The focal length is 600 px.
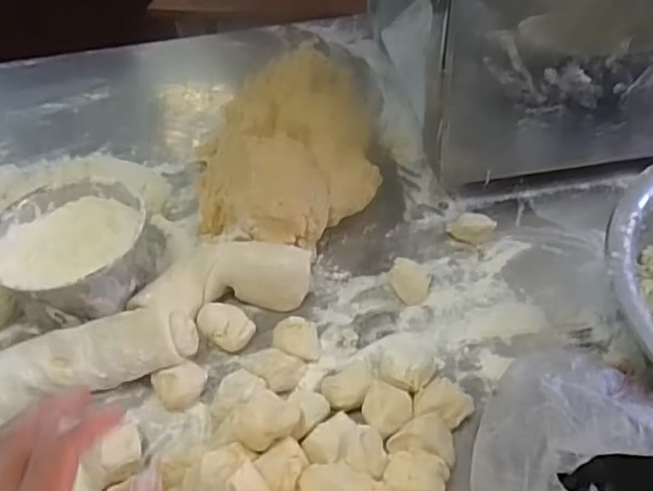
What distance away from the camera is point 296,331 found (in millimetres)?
555

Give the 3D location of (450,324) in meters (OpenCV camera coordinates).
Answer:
(0.120, 0.076, 0.586)

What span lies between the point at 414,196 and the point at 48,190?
40.9cm

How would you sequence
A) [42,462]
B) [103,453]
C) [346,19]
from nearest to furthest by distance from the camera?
[42,462]
[103,453]
[346,19]

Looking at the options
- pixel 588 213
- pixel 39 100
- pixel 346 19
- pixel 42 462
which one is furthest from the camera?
pixel 346 19

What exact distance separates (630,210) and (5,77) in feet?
3.158

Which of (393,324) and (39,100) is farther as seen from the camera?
(39,100)

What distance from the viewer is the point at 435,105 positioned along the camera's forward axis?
0.633 meters

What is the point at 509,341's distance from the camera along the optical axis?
0.571 meters

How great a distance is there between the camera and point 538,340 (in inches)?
22.50

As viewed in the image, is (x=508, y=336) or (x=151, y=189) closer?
(x=508, y=336)

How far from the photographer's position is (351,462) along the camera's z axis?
1.512ft

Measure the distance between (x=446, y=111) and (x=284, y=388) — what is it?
32.5 centimetres

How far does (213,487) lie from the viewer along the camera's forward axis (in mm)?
433

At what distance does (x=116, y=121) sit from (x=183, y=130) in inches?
4.41

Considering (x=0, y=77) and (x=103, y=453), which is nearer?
(x=103, y=453)

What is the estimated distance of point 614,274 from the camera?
0.469 meters

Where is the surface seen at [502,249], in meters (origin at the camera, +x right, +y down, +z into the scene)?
(0.190, 0.004, 0.652)

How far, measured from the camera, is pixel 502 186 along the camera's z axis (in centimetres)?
73.3

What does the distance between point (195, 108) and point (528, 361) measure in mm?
651

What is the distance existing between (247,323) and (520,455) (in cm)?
28.0

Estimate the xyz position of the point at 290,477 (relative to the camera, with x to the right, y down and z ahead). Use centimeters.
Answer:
(-2.6, 16.8, 43.8)

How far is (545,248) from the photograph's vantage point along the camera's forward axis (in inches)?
25.54
